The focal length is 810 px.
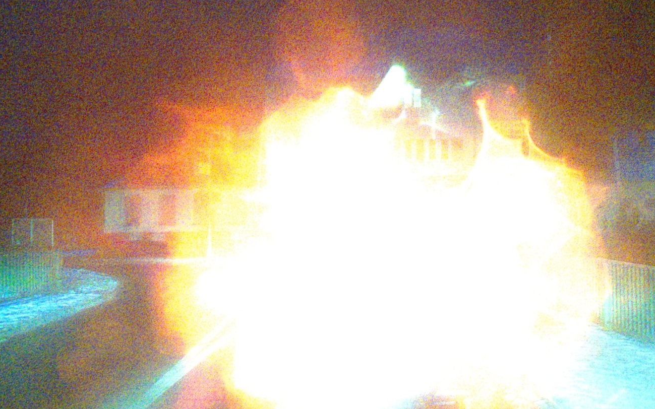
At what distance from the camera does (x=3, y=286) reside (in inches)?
579

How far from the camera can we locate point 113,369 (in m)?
8.67

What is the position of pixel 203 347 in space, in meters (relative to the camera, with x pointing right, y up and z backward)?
(-1.54, -1.69, -10.12)

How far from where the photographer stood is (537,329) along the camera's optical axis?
418 inches

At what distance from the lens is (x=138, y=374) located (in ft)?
27.6

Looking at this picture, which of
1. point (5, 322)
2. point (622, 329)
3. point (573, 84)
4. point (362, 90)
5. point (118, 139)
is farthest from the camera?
point (118, 139)

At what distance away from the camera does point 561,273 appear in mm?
13858

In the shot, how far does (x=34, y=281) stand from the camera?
16260mm

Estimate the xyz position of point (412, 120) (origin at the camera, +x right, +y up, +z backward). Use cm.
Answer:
(527, 496, -5011)

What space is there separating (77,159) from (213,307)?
2189 inches

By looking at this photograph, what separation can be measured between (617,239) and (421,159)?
3373cm

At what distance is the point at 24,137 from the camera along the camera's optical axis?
67752 mm

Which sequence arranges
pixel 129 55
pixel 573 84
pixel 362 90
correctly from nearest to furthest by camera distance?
pixel 573 84 < pixel 362 90 < pixel 129 55

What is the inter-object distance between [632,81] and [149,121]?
61.7 meters

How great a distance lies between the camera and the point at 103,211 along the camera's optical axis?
63.7 metres

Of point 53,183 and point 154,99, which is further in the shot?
point 154,99

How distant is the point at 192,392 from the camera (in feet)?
24.3

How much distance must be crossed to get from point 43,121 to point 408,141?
3423cm

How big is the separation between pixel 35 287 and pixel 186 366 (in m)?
8.62

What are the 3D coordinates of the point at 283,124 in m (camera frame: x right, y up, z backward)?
(-2.76, 4.85, -51.80)

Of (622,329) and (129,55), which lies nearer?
(622,329)

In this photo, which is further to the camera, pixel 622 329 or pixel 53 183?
pixel 53 183

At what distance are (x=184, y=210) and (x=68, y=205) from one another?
1645cm
